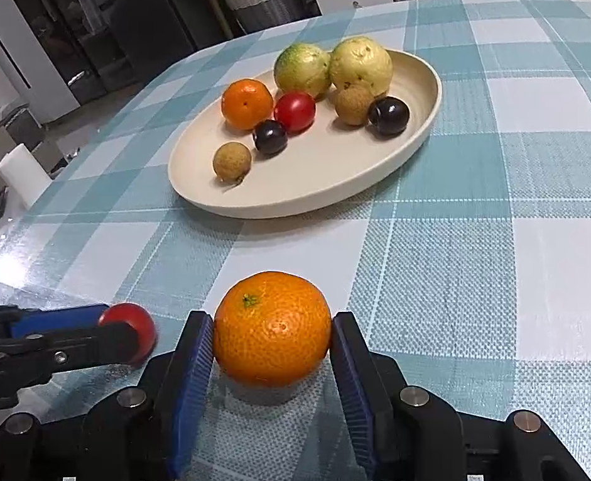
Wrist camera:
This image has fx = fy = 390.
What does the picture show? A gripper is around an orange fruit on a teal-and-white checked tablecloth, with a cream bowl of assorted round fruits behind it and a red round object at the left.
Need depth of point 343,122 from the camera. Roughly is fine. Spell it out. two hundred sixty-five millimetres
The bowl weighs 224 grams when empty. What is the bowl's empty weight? The empty bowl weighs 224 grams.
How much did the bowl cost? I can't tell the bowl's price from the photo.
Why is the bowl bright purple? It isn't purple; it's cream-colored.
Which is the far one, the round orange tangerine at pixel 272,329 or point 407,176? point 407,176
Guess how far point 179,428 is from the lens. Roughly is fine. Spell it out. seventy-two millimetres
